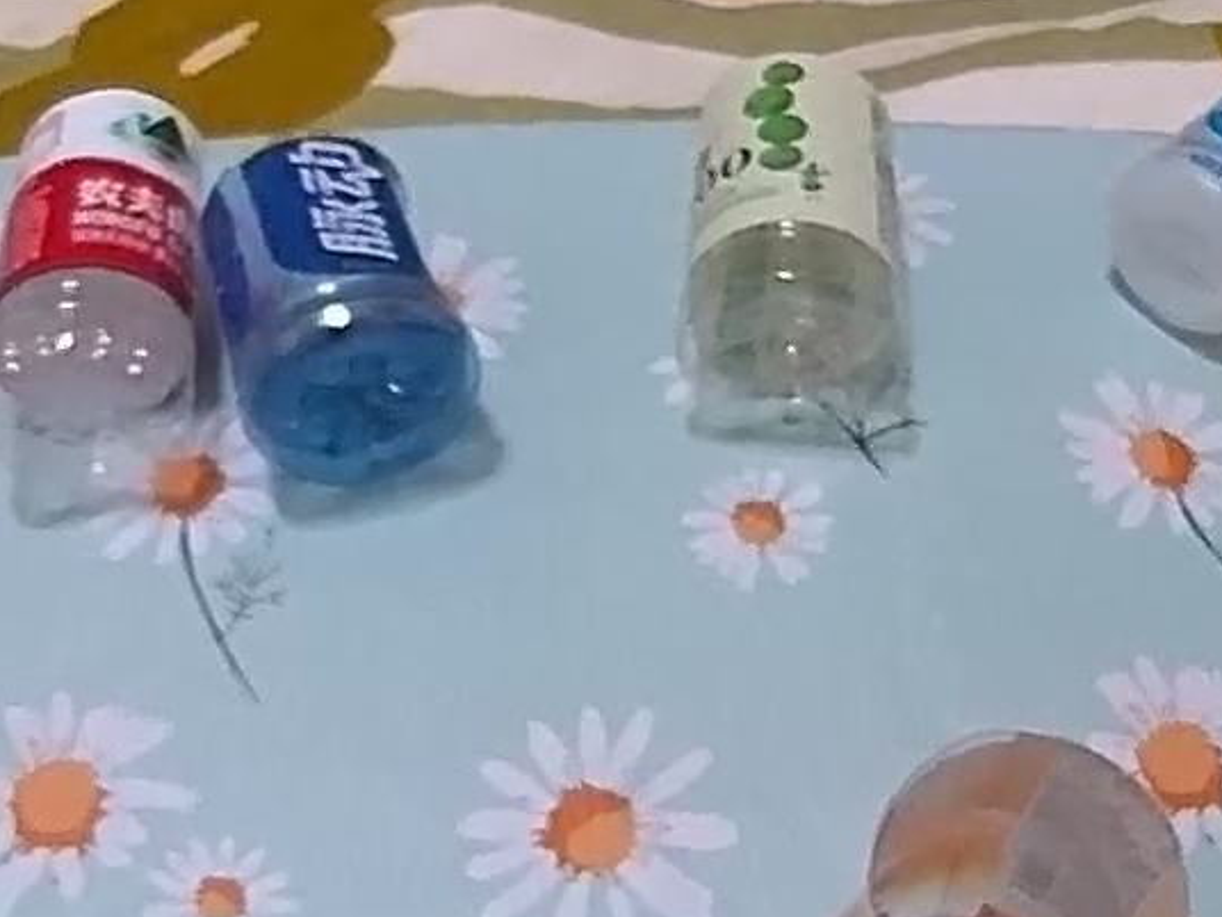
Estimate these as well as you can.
The cup is not as close as the blue bottle at (x=349, y=350) to which side edge of the photo, right or left?

left

If the camera were level and pointing due north, would the cup be toward the east or west?

east

